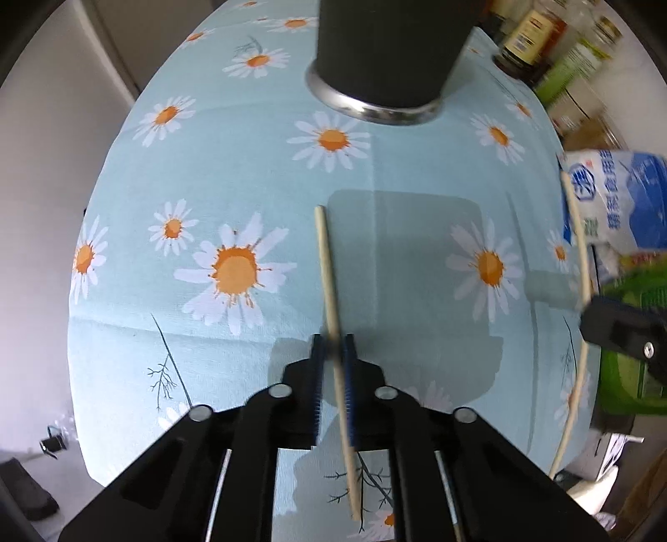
camera to the surface at x=458, y=89 distance pls
[cm]
Answer: 18.1 centimetres
Calculate the distance from the surface at x=402, y=156 to the surface at x=458, y=89. [cm]
Answer: 13.2 centimetres
Along the viewing direction, how far away is the surface at x=480, y=312 (cm)?
Answer: 14.0 centimetres
From the surface at x=490, y=274, how far is the surface at x=292, y=160 (cm)?
Answer: 14.5 centimetres
How far does the surface at x=292, y=160 lie from the point of view of this shot (cm)?
Answer: 14.8 centimetres
What is the distance between the camera and the surface at x=534, y=239 (cm)?
Answer: 15.4 centimetres
what is distance of the surface at x=402, y=156 to the camera
[cm]
Answer: 15.5 centimetres
Estimate depth: the surface at x=490, y=274. [cm]
Answer: 14.5 centimetres
